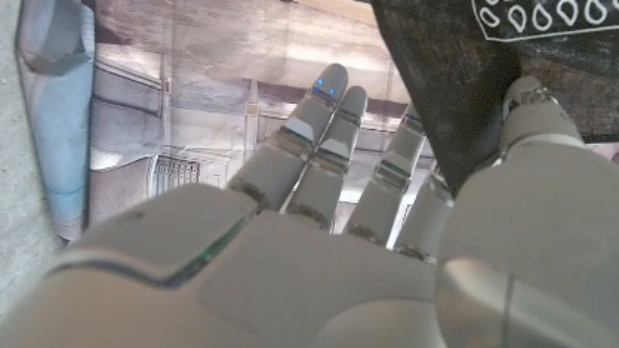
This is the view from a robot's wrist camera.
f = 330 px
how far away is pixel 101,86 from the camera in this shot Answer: 73.6 centimetres
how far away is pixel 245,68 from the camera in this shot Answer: 75.0 centimetres
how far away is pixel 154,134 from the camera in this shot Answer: 81.3 centimetres
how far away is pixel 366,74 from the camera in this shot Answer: 74.6 centimetres
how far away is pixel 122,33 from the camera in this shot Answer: 72.7 centimetres
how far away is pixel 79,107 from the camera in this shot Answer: 72.8 centimetres
